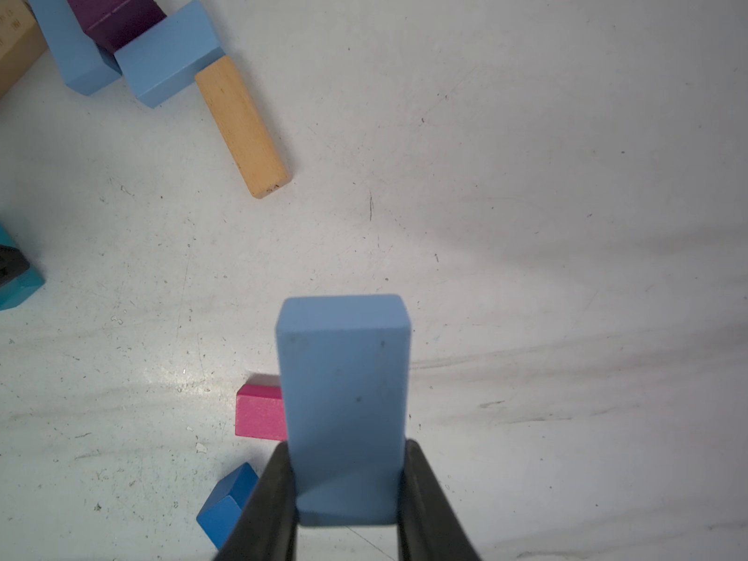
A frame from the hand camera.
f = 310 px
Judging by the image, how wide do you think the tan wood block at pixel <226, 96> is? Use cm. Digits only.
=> 2.6
